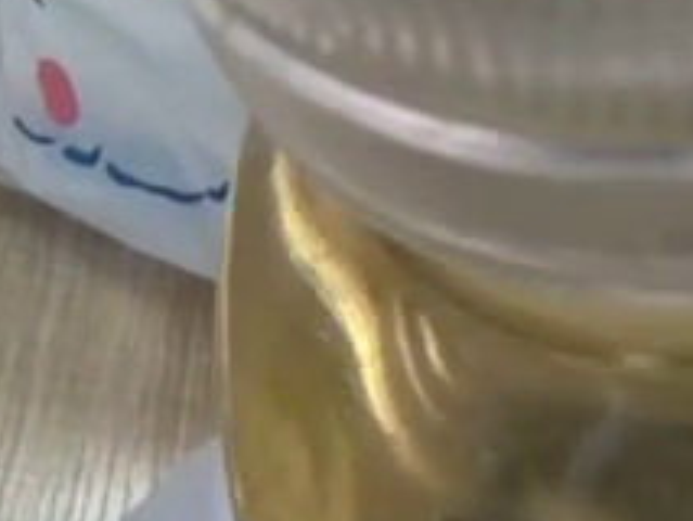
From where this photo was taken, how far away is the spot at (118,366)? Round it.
Along the camera's viewing axis, the spot at (118,366) is 24 centimeters out.

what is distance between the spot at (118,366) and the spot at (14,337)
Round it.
The Euclidean distance from the spot at (118,366) to the spot at (14,337) measures 2 centimeters.

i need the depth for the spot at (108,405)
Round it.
In this image, the depth of the spot at (108,405) is roughly 24 centimeters.

